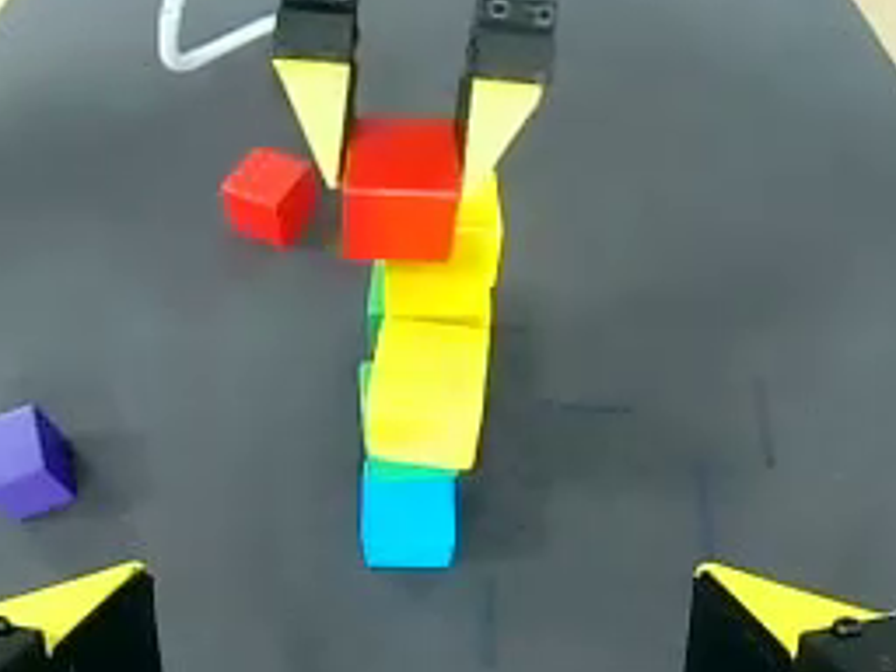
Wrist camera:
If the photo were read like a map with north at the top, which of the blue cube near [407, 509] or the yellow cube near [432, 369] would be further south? the blue cube
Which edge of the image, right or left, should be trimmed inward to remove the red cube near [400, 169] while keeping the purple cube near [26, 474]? right
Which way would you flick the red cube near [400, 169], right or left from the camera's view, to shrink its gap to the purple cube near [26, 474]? left
